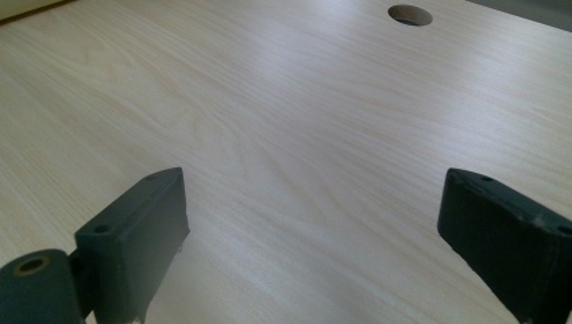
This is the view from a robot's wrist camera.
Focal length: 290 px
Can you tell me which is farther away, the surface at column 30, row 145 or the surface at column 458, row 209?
The surface at column 30, row 145
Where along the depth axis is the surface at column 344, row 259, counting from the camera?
Approx. 155 millimeters
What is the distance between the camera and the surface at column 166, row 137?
Approx. 202 millimeters
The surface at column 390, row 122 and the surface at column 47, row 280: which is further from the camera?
The surface at column 390, row 122
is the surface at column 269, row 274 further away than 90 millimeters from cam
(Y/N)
Y
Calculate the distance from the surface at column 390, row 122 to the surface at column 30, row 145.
Approx. 250 millimeters
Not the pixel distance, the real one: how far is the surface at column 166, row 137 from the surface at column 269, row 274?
Approx. 117 millimeters
